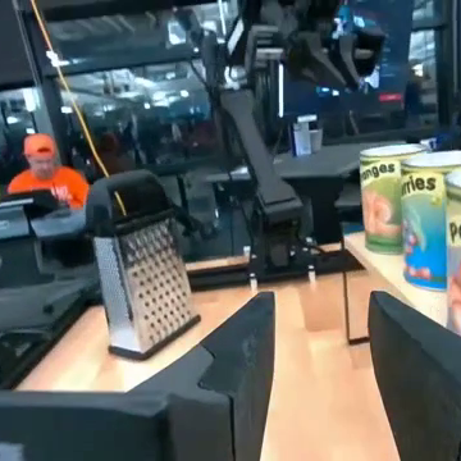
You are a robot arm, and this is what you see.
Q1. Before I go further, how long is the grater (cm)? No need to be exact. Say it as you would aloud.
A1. twenty-five centimetres

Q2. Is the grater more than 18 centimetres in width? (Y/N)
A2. N

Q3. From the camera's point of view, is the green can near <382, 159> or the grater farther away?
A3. the grater

